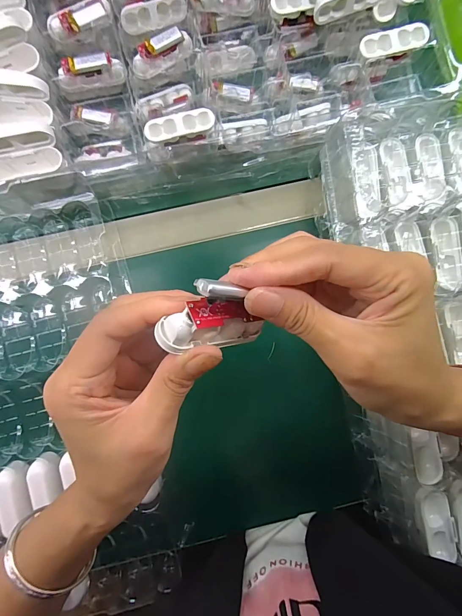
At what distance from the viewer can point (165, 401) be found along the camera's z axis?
158mm

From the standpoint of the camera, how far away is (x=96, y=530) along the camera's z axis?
18.6cm

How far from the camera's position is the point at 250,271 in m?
0.15

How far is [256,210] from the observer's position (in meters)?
0.35

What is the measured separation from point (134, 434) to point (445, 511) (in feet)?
0.90

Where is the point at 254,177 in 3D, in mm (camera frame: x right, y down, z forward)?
(25, -142, 353)

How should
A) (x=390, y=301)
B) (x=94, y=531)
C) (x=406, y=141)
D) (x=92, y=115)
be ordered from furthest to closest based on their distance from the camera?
(x=92, y=115)
(x=406, y=141)
(x=94, y=531)
(x=390, y=301)

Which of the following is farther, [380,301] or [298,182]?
[298,182]

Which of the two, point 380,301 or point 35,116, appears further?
point 35,116

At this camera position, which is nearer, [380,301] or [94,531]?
[380,301]

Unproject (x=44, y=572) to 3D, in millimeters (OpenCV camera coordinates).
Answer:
(-116, 164, 201)

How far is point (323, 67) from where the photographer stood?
0.34 meters

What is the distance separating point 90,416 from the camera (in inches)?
6.23

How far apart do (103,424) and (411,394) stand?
0.15 metres

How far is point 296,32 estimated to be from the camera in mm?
328

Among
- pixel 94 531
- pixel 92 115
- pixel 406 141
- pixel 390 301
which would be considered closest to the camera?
pixel 390 301

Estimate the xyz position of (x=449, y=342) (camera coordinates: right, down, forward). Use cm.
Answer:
(19.3, 3.1, 28.7)

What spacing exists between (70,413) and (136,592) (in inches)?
9.98

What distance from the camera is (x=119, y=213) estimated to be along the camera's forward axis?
349mm

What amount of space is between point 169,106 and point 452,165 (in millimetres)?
275

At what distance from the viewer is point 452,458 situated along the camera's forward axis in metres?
0.29

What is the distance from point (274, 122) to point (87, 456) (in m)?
0.34
